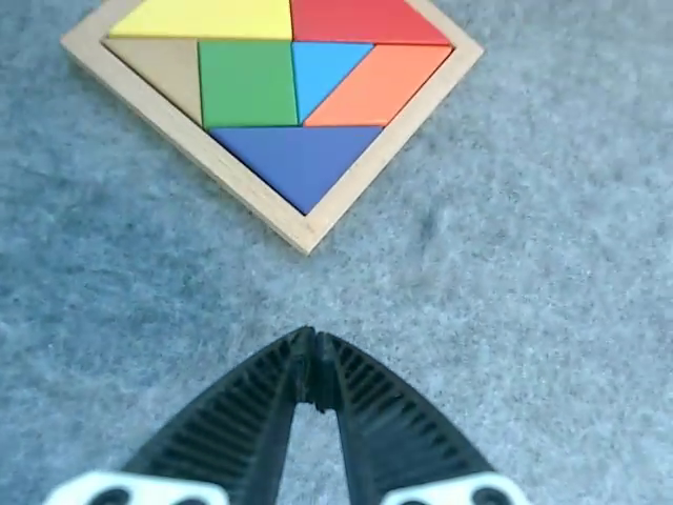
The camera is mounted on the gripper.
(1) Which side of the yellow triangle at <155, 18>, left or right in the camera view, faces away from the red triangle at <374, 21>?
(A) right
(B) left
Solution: B
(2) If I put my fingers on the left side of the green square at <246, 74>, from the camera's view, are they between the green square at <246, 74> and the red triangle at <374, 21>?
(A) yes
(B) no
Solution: B
